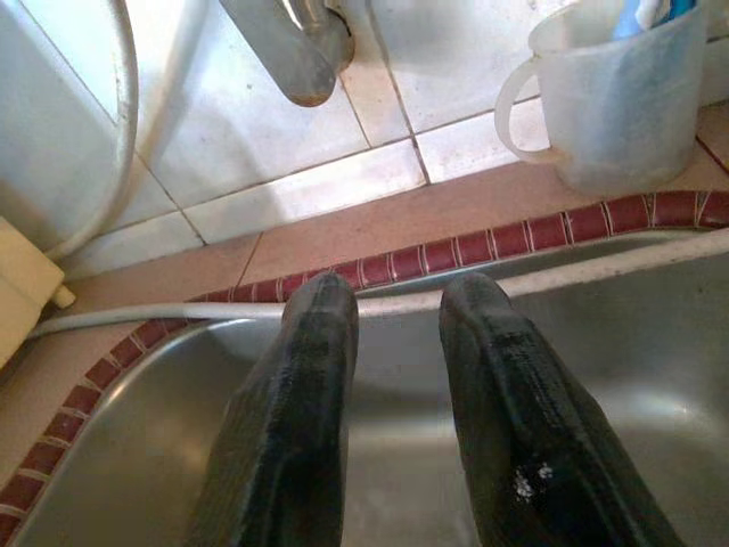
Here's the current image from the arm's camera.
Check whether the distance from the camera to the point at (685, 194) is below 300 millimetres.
yes
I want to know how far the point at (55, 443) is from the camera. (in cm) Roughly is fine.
I'd say 28 centimetres.
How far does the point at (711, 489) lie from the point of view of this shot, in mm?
It's 257 millimetres away.
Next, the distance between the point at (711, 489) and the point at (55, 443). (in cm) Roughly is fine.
About 38 centimetres apart.
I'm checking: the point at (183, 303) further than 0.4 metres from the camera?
no
